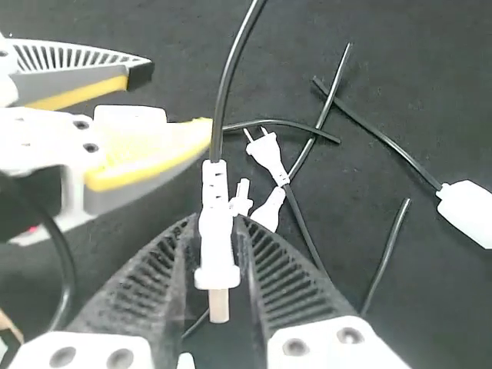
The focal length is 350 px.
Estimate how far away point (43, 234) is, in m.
0.138
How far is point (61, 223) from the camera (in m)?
0.135
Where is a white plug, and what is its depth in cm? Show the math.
Location: (211, 189)
Edge pixels: (217, 163), (217, 322)
Span in pixels = 322 − 163 = 159 px
Real span ≈ 6.1 cm
Depth = focal length × real span / span in pixels = 350 × 6.1 / 159 = 13.4 cm
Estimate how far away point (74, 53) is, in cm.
15.6
